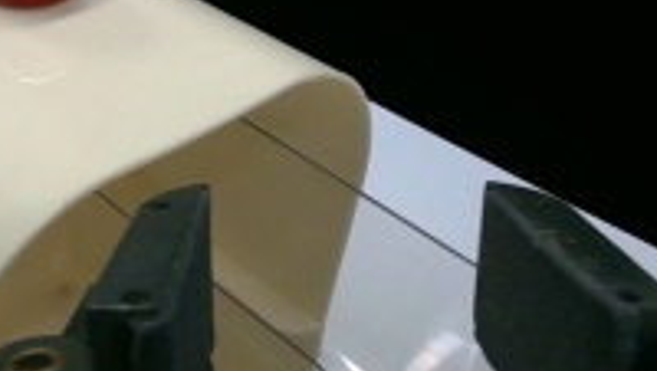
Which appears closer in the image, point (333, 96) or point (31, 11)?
point (31, 11)

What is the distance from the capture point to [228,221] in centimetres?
24.7

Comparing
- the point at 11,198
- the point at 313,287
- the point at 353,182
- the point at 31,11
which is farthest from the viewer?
the point at 313,287

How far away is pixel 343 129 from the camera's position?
0.642ft

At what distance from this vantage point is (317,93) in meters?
0.19

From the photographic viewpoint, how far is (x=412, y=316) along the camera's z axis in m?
0.21

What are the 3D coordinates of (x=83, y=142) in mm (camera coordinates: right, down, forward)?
(-43, -7, 123)

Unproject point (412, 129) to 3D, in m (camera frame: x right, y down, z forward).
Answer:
(0.062, -0.042, 0.539)

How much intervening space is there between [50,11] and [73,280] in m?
0.20

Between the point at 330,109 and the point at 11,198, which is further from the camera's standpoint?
the point at 330,109

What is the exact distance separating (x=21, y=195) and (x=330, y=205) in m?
0.11

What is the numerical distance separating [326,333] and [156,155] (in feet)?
0.42

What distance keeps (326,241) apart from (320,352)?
4.4 cm

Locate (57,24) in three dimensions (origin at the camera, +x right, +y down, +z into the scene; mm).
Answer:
(-59, -35, 152)

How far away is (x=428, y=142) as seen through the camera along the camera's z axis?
1.734ft

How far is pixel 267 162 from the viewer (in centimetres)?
22.2

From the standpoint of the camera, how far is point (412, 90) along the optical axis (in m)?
1.03

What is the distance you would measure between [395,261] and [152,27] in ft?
0.31

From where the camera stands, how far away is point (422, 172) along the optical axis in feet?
1.63

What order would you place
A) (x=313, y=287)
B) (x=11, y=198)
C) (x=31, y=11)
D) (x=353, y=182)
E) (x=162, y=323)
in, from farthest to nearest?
1. (x=313, y=287)
2. (x=353, y=182)
3. (x=31, y=11)
4. (x=11, y=198)
5. (x=162, y=323)

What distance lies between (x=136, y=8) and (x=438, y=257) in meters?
0.10

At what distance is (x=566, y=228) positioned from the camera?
0.09 meters

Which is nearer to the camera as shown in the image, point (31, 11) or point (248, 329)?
point (31, 11)
